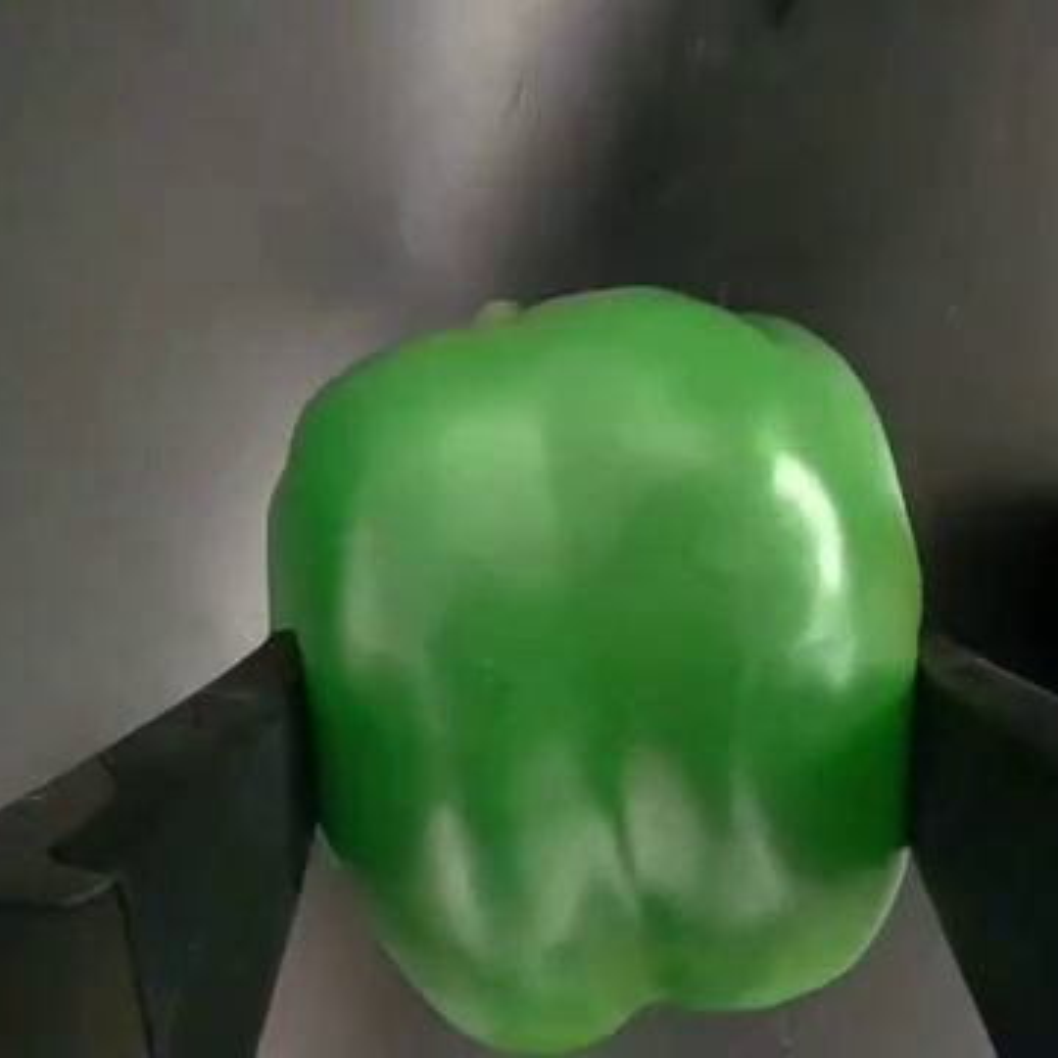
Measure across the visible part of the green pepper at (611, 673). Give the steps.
Actual size ≈ 6.8 cm
Edge pixels: (531, 308), (685, 1005)
Size in pixels = √((685 − 531)² + (1005 − 308)²) = 714 px
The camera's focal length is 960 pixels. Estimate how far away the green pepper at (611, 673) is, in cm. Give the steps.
Distance = focal length × actual size ÷ size in pixels = 960 × 6.8 ÷ 714 = 9.1 cm
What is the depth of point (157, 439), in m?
0.157
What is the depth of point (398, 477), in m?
0.085
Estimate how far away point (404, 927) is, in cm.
8.8
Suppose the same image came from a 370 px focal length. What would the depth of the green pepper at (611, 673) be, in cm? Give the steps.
Distance = focal length × actual size ÷ size in pixels = 370 × 6.8 ÷ 714 = 3.5 cm
